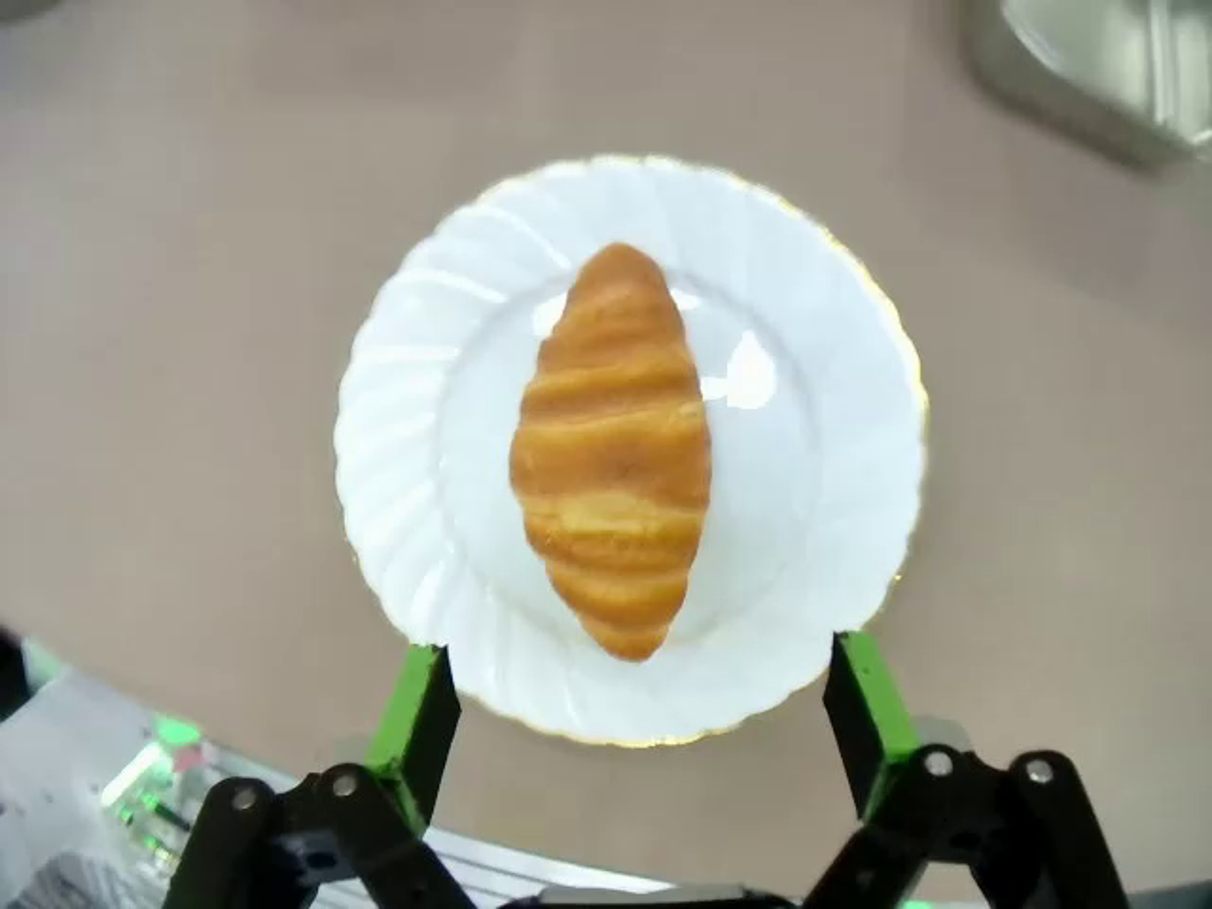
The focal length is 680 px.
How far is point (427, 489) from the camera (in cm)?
25.8
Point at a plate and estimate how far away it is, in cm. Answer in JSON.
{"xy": [805, 358], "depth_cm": 23.8}
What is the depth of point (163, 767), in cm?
45.4
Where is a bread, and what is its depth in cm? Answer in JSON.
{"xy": [612, 444], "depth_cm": 21.4}
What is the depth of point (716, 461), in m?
0.250
